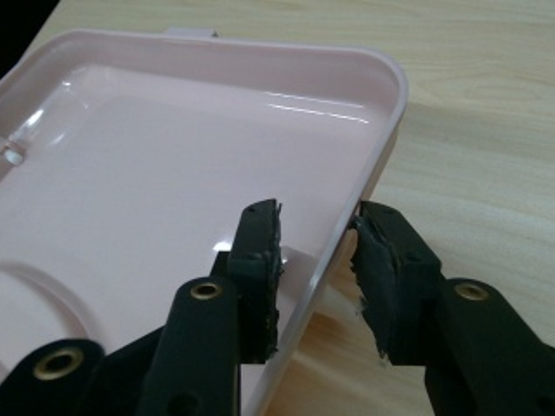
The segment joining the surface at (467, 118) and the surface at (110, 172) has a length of 19.5 centimeters.
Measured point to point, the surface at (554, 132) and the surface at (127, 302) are 21.8 centimeters apart.
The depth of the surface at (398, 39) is 24.3 centimeters.
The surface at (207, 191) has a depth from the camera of 17.6 centimeters.
